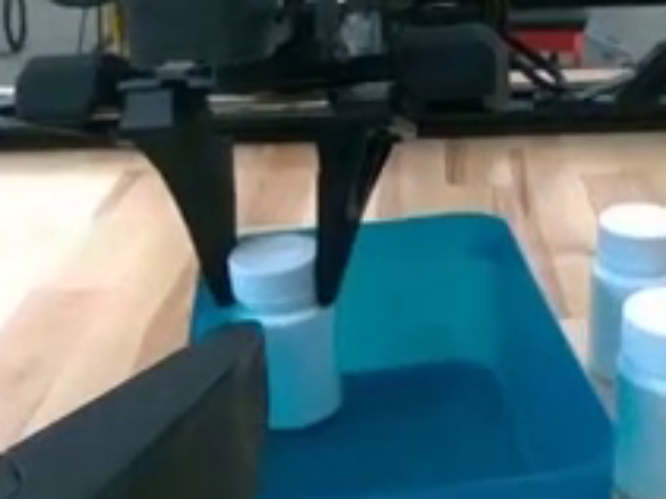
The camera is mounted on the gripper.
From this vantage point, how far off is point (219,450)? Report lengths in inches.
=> 3.7 in
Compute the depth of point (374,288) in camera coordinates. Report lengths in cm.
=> 45.9 cm
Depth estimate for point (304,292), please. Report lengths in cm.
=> 41.1 cm
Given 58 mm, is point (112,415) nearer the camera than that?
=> Nope
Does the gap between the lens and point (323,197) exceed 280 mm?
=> Yep
